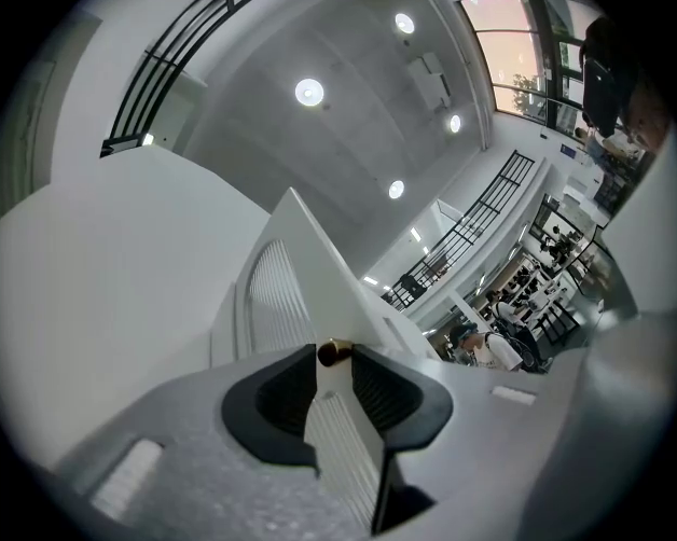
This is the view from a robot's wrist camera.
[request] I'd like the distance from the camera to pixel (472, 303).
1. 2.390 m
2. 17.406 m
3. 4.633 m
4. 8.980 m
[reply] 3.
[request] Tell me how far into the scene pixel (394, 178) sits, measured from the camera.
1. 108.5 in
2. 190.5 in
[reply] 2.
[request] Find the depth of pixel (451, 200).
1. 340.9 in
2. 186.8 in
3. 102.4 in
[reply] 2.
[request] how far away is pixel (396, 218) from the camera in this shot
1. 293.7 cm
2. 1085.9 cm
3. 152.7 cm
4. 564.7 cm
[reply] 4.
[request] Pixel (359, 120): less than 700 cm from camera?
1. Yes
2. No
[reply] 1.
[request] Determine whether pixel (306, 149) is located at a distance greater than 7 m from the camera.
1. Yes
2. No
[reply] 2.
